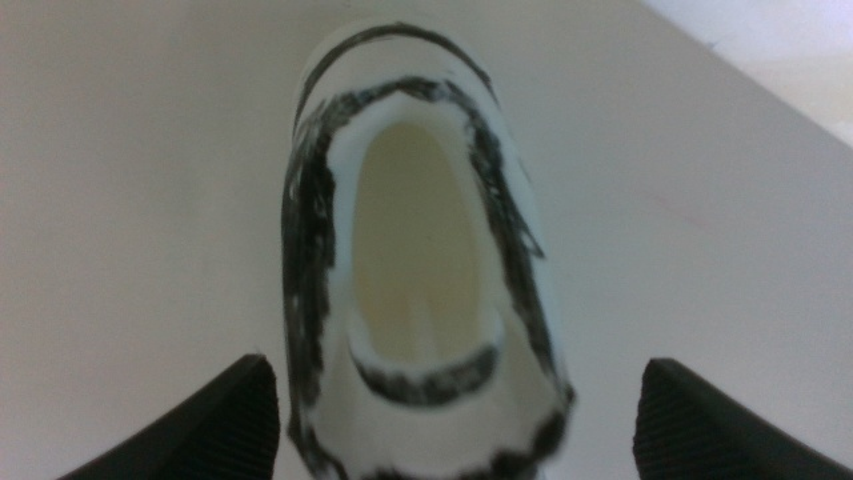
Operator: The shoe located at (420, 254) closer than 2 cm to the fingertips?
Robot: no
